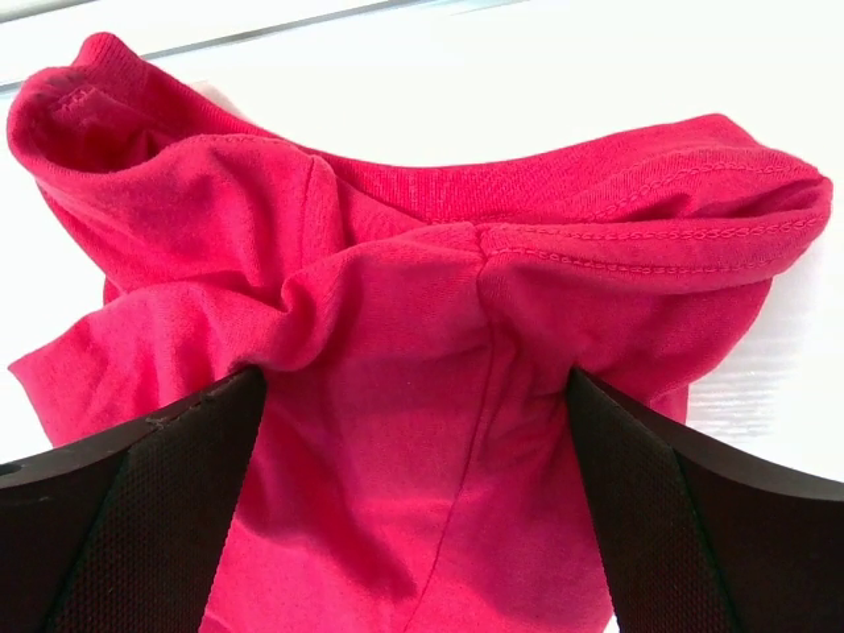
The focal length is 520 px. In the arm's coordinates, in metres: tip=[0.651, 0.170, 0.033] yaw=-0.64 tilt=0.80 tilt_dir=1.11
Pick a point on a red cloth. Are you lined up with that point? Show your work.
Red cloth: at (417, 309)
Going straight down, the gripper lands at: (413, 385)
Offset right in the picture ~ 0.005 m
Offset up in the picture ~ 0.022 m
Picture right, in the arm's axes = (cos(yaw), sin(yaw)) = (cos(-0.64), sin(-0.64)) = (0.802, -0.597)
Picture up, in the arm's axes = (-sin(yaw), cos(yaw)) = (0.597, 0.802)
Move = offset right * picture right + offset up * picture up = 0.005 * (0.802, -0.597) + 0.022 * (0.597, 0.802) = (0.017, 0.015) m
Target = tip + move = (0.651, 0.170) + (0.017, 0.015) = (0.668, 0.185) m
Distance to move = sqrt(0.017**2 + 0.015**2) = 0.023 m
Lined up (within 0.02 m)? 0.023 >= 0.02, so no
